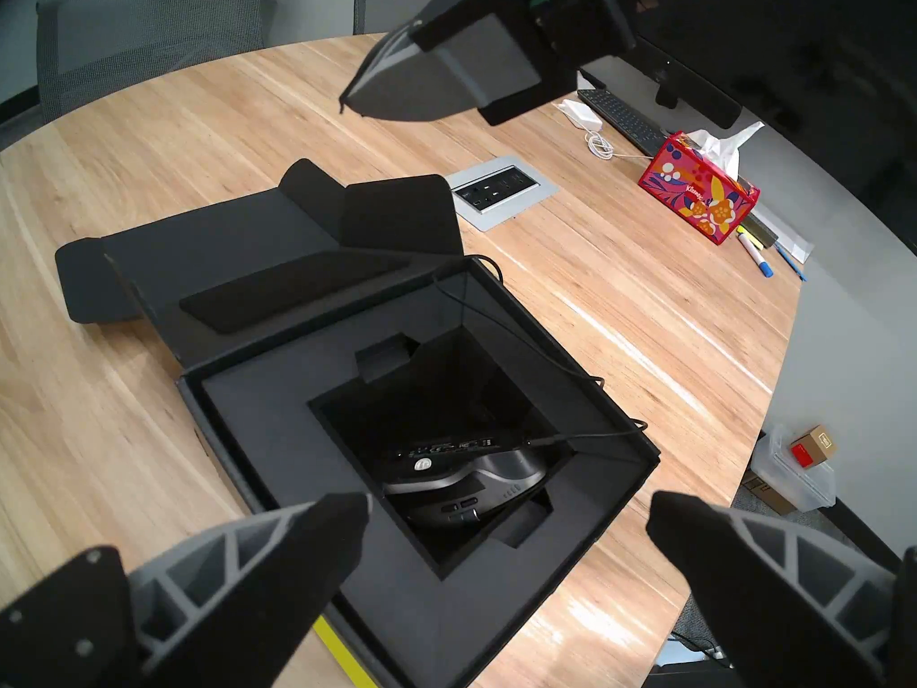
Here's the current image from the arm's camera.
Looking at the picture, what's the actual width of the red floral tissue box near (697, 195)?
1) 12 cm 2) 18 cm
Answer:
1
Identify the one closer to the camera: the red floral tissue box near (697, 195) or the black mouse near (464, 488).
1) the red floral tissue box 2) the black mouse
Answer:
2
